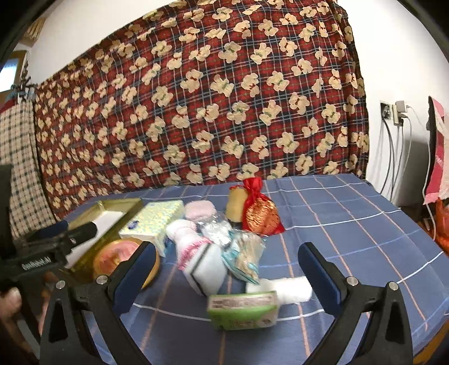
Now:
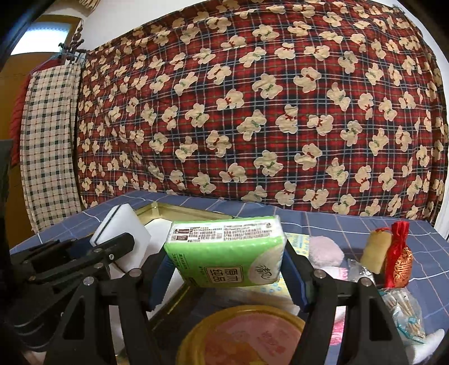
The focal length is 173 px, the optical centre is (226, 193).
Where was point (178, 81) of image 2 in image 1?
[104, 106]
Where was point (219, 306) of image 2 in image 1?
hidden
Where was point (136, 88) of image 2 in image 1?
[77, 117]
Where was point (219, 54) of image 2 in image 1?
[128, 77]
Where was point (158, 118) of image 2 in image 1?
[95, 138]
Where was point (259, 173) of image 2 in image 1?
[169, 163]
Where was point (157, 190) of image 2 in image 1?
[108, 192]
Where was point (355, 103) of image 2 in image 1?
[238, 86]
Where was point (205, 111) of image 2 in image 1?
[124, 127]
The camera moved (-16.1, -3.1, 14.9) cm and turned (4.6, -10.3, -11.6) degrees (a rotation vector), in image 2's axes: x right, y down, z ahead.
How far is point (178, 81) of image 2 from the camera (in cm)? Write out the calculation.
Match in image 1: (104, 106)
Lens distortion: too large to triangulate
Estimated depth ≈ 43.0 cm
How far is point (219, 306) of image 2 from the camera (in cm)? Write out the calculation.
Match in image 1: hidden, so can't triangulate
Estimated depth ≈ 17.5 cm
